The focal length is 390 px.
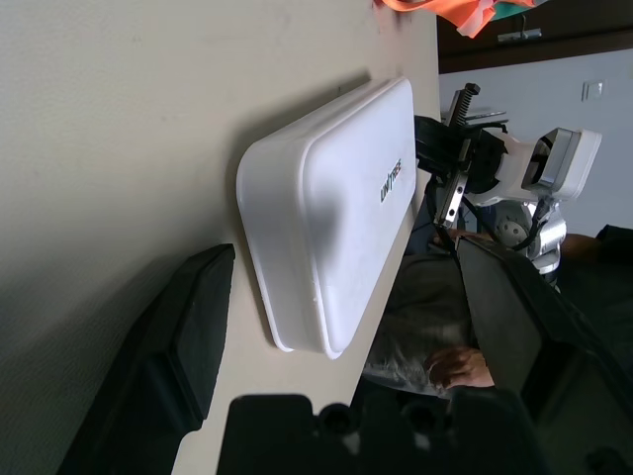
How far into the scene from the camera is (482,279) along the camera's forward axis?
10.6cm

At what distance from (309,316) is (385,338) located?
0.83m

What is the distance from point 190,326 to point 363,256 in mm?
108

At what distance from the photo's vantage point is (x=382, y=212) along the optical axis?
20.9cm

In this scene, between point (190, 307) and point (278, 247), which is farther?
point (278, 247)

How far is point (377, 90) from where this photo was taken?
216 millimetres

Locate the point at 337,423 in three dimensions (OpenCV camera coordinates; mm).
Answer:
(3, 29, 62)

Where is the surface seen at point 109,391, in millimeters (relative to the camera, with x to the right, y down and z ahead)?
(-37, 27, 69)

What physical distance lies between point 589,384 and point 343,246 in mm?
103

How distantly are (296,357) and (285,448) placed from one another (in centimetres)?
15.3

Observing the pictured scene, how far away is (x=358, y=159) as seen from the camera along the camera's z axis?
0.549 feet

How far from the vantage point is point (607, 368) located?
0.07 metres

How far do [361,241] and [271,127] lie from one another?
0.215ft

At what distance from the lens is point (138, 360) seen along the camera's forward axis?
75 mm

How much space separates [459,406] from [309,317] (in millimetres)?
100

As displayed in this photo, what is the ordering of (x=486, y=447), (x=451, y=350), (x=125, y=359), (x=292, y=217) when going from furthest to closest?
(x=451, y=350) > (x=292, y=217) > (x=125, y=359) > (x=486, y=447)

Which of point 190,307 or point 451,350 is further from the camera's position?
point 451,350

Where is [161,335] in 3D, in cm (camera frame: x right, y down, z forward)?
(-3.3, 2.0, 8.1)

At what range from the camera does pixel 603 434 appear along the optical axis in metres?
0.06

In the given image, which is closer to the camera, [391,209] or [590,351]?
[590,351]

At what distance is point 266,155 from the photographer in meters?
0.14

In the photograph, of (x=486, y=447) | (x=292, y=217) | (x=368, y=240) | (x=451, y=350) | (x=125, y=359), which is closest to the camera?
(x=486, y=447)

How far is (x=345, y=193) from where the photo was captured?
157 millimetres
